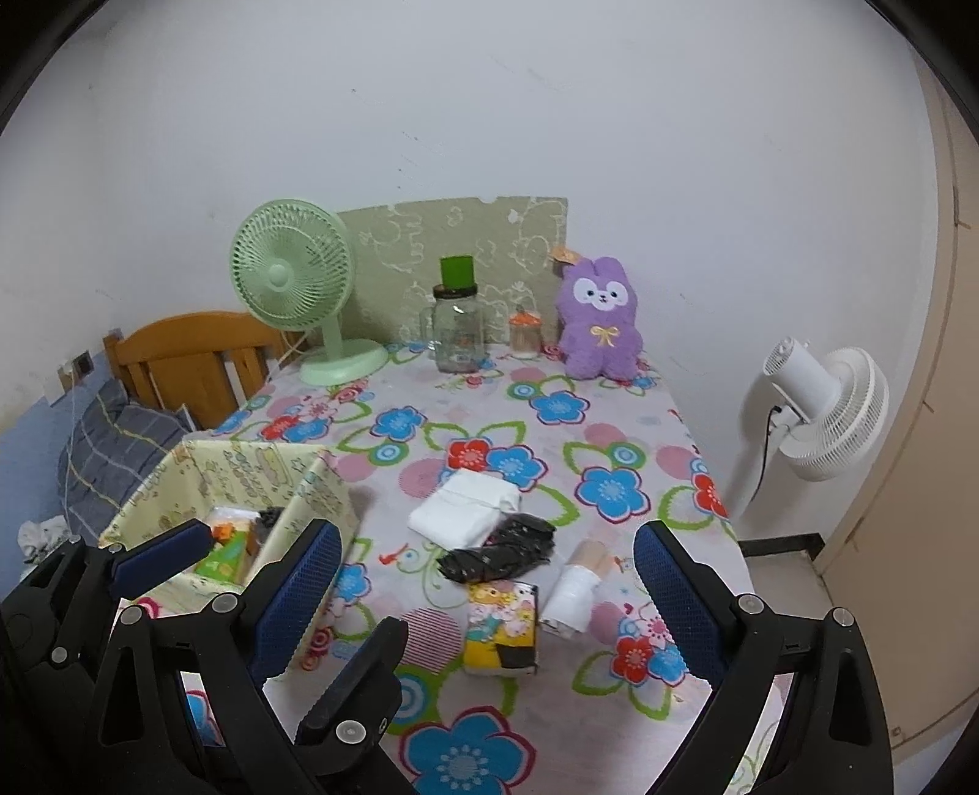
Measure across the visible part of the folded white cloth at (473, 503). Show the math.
Real span ≈ 8.7 cm
Edge pixels: (431, 542), (500, 479)
Apparent span = √((500 - 431)² + (542 - 479)²) = 93 px
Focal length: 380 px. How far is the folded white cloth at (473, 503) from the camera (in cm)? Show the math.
Distance = focal length · real span / apparent span = 380 · 8.7 / 93 = 35.5 cm
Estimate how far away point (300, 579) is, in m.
0.081
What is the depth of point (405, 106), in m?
0.492
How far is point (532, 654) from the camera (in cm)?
21.5
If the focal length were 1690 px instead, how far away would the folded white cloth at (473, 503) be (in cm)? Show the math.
Distance = focal length · real span / apparent span = 1690 · 8.7 / 93 = 158.1 cm
